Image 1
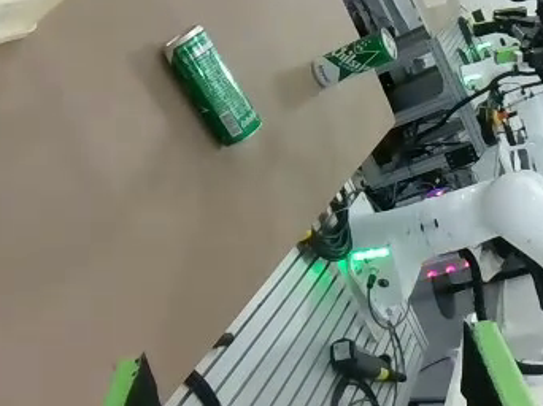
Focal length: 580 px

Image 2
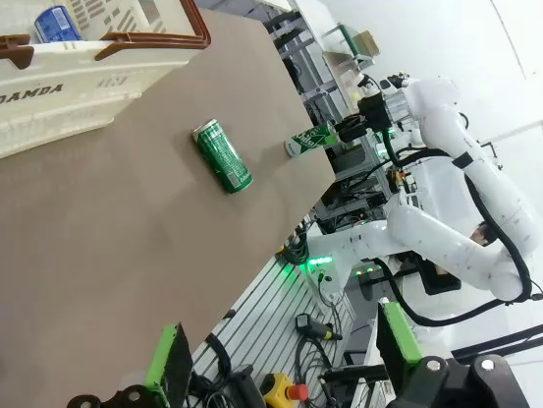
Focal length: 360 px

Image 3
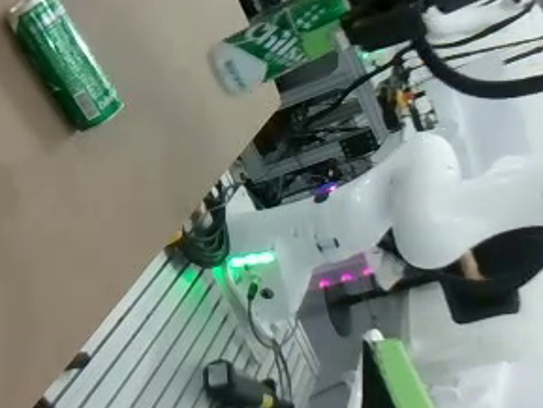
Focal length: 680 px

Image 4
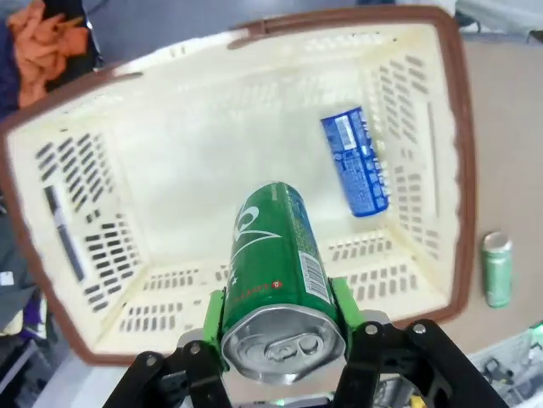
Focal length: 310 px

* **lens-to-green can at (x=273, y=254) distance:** 0.13 m
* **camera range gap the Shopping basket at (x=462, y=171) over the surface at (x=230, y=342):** 0.10 m
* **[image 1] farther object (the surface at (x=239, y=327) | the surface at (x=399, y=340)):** the surface at (x=399, y=340)
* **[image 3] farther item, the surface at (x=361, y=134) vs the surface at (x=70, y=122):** the surface at (x=361, y=134)
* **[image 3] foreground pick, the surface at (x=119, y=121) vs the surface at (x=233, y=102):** the surface at (x=119, y=121)
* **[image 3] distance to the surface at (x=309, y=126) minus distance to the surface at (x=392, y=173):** 1.80 m
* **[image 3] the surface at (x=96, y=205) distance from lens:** 0.71 m
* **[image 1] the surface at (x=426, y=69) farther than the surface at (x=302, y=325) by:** 1.86 m
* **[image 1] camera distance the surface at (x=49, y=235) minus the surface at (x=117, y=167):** -0.10 m
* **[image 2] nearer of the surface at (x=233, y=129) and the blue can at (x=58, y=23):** the blue can at (x=58, y=23)
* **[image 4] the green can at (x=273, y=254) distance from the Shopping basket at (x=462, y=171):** 0.18 m
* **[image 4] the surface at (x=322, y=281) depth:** 0.12 m
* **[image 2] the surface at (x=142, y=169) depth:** 0.55 m
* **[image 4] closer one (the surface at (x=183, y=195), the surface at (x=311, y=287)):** the surface at (x=311, y=287)
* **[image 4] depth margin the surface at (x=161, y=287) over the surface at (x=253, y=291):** 0.26 m
